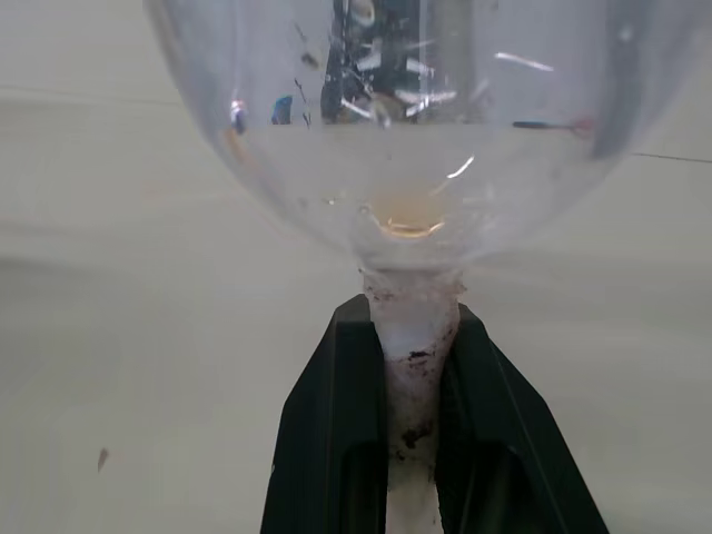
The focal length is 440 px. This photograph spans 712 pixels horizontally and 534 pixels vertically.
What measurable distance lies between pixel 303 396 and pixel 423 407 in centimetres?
2.1

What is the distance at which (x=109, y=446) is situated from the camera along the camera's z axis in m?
0.136

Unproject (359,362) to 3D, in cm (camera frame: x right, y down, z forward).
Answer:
(0.1, 1.4, 6.6)

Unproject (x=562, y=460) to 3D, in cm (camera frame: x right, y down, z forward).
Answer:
(2.9, 2.6, 6.0)

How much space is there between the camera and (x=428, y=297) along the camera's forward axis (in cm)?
7.1

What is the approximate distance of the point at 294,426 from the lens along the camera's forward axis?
0.060 m

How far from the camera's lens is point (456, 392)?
0.065 m

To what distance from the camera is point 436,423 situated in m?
0.073

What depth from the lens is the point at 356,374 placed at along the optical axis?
6.4 centimetres

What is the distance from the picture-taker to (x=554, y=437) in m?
0.062

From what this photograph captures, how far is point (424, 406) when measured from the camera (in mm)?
72

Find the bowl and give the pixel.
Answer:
(414, 124)

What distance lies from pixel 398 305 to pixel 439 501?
3.4 cm
